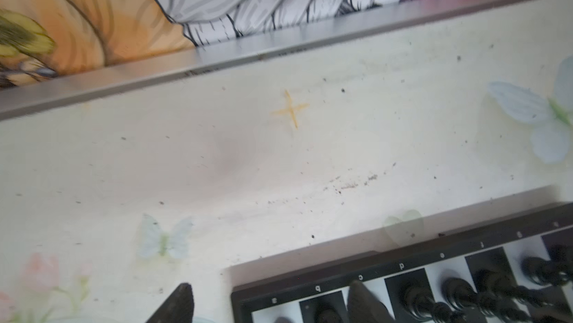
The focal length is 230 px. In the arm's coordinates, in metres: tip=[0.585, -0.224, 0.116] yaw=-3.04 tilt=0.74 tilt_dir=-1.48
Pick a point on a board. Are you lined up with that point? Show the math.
Board: at (492, 246)
Spot straight below the gripper: (268, 269)
Gap right in the image ≈ 0.168 m
Gap up in the image ≈ 0.016 m
Image right, in the arm's axes = (cos(yaw), sin(yaw)) = (cos(-3.04), sin(-3.04)) = (-0.995, -0.101)
Image up, in the arm's axes = (-sin(yaw), cos(yaw)) = (0.101, -0.995)
Move = gap right · image right + gap up · image up = 0.168 · (-0.995, -0.101) + 0.016 · (0.101, -0.995) = (-0.166, -0.033) m
New position = tip + move = (0.585, -0.224) + (-0.166, -0.033) = (0.419, -0.257) m
Length of the move = √((-0.166)² + (-0.033)²) = 0.169 m
Lined up (within 0.02 m)? 0.169 ≥ 0.02, so no
